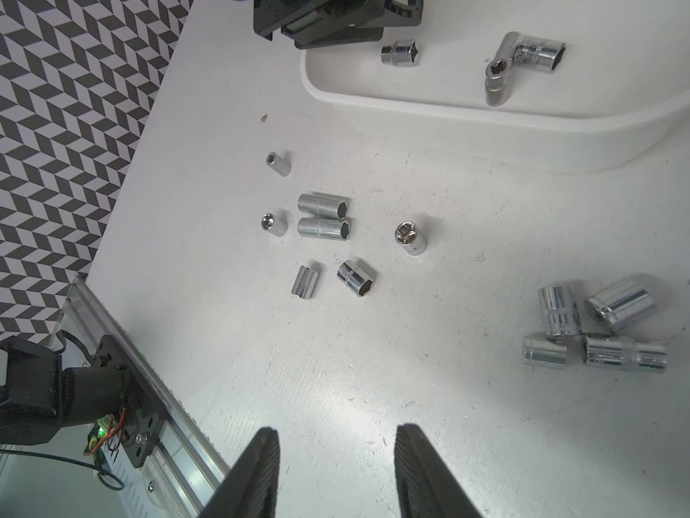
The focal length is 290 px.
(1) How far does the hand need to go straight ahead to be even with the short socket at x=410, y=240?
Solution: ~0.127 metres
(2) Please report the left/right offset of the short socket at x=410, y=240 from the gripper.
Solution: right: 0.064 metres
